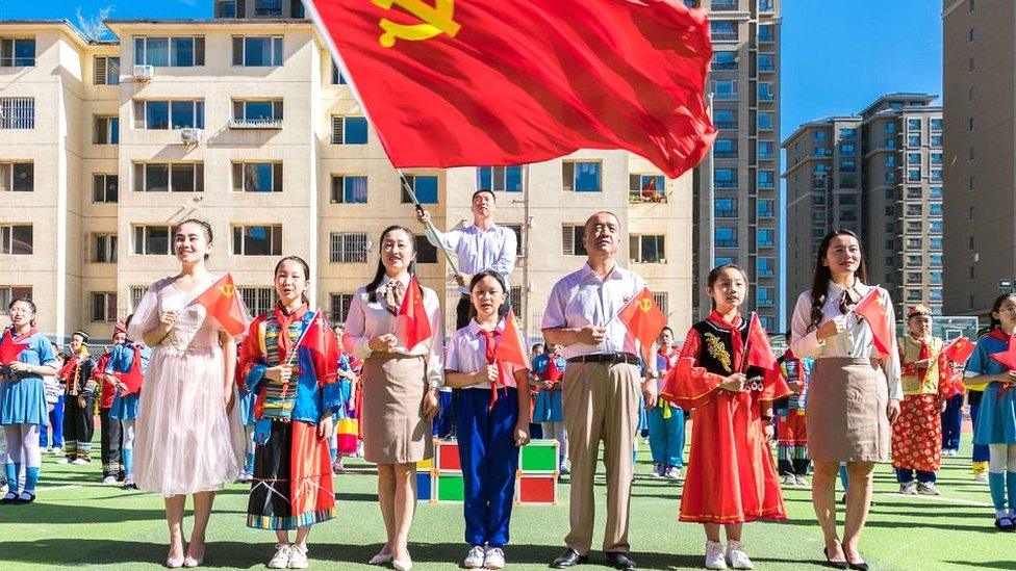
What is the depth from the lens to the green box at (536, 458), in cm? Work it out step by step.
Opposite edges: (519, 457), (559, 457)
True size across the line of sight ≈ 36.7 cm
Size in pixels = 559 - 519 = 40 px
Focal length ≈ 1020 px
Depth = focal length · true size / size in pixels = 1020 · 36.7 / 40 = 935.9 cm
